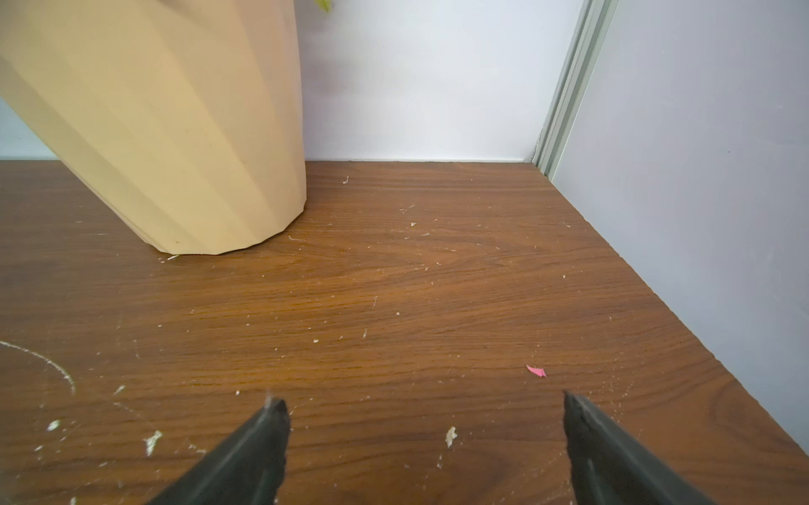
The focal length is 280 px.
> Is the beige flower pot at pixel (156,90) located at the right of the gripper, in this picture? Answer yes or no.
no
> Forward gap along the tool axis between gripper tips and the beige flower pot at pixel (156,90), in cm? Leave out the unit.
12.7
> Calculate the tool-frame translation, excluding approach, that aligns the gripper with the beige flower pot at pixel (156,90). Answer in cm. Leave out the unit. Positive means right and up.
[-15.7, 9.4]
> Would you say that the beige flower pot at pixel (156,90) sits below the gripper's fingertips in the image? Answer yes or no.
no
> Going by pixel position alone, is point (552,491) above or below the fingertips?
below
